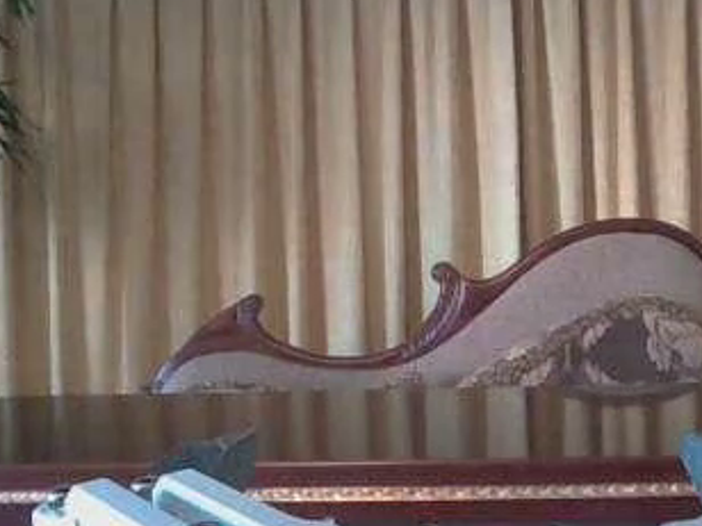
Prompt: How far is point <336, 124> from me, looking through this camera?
Response: Around 3.13 metres.

Prompt: distance from point <71, 92> to point <352, 333>?
Response: Around 1.33 metres.

Prompt: I'd like to know the distance between point <523, 153> and point <429, 35>.
Response: Around 0.53 metres.

Prompt: Taking 5.4 metres as the threshold, is point <429, 35> beyond it from the camera?
Response: No.

Prompt: Between point <71, 92> and point <630, 313>, what's closest to the camera?
Response: Point <630, 313>.

Prompt: From the viewpoint of this shot, is point <10, 165> under 2 metres away?
Response: No.

Prompt: what depth is point <523, 153> at
Response: Around 3.04 metres.

